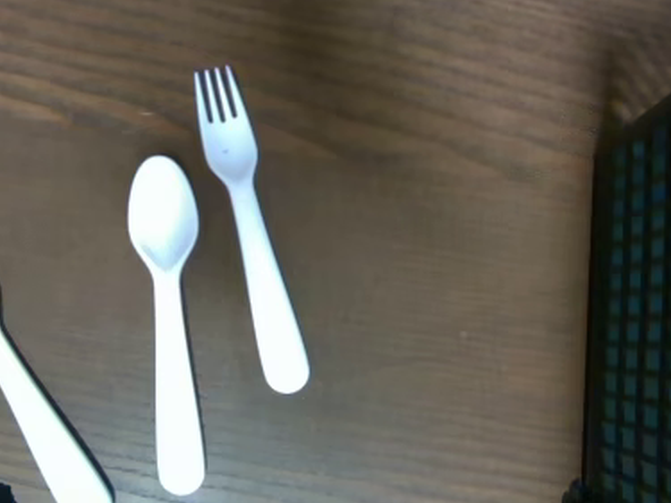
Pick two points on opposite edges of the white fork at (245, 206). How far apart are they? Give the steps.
Real span ≈ 16.5 cm
Opposite edges: (209, 71), (295, 390)
Span in pixels = √((295 - 209)² + (390 - 71)²) = 330 px
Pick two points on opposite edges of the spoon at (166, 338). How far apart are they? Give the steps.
Real span ≈ 16.0 cm
Opposite edges: (161, 156), (171, 490)
Span in pixels = √((171 - 161)² + (490 - 156)²) = 334 px
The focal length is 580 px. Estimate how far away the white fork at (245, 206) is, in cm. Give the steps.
Depth = focal length · real span / span in pixels = 580 · 16.5 / 330 = 29.0 cm
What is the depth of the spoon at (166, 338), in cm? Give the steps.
Depth = focal length · real span / span in pixels = 580 · 16.0 / 334 = 27.8 cm
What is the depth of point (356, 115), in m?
0.297
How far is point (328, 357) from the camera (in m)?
0.290
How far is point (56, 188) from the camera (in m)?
0.282
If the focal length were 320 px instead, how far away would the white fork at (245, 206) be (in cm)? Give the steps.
Depth = focal length · real span / span in pixels = 320 · 16.5 / 330 = 16.0 cm
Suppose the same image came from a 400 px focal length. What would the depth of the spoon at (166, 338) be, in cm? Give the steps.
Depth = focal length · real span / span in pixels = 400 · 16.0 / 334 = 19.2 cm
